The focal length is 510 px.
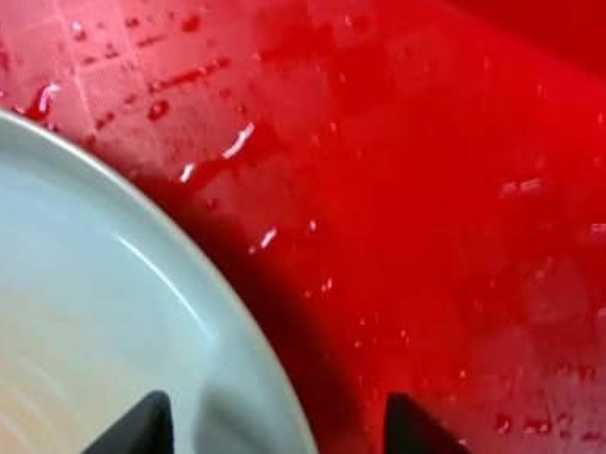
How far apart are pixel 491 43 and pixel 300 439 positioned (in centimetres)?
8.3

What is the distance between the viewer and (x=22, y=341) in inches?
4.09

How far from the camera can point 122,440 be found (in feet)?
0.232

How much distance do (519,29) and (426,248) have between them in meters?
0.045

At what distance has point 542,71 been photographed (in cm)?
10.0

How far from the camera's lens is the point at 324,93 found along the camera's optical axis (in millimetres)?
102

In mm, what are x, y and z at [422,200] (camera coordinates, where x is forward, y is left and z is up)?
(103, -23, 5)

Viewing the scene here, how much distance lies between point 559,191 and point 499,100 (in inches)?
0.83

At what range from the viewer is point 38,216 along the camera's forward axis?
0.332 feet

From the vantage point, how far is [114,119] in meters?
0.105

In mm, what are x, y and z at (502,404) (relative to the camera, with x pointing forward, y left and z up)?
(104, -40, -36)

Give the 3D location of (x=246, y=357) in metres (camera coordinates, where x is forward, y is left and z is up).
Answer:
(0.096, 0.011, -0.025)

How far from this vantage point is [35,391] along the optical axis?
105 millimetres

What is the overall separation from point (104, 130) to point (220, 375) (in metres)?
0.056

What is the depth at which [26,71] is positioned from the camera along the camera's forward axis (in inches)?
4.13

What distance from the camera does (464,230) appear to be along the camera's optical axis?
10.3 cm

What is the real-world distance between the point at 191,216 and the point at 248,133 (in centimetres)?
2.1
